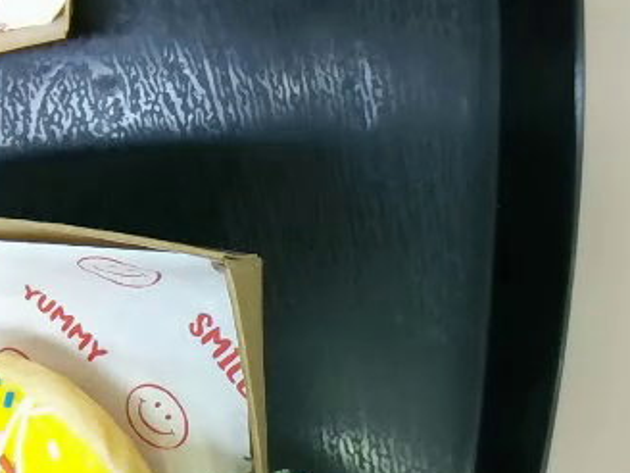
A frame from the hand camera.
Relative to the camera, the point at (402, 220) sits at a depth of 9 in.
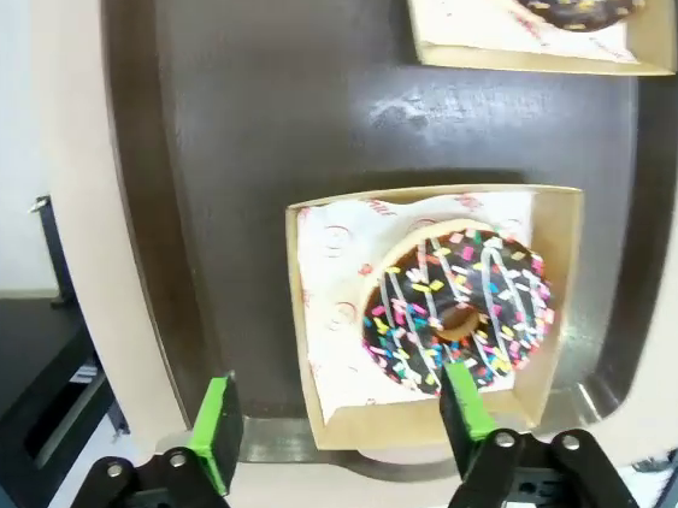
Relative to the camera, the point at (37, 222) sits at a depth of 44 in.
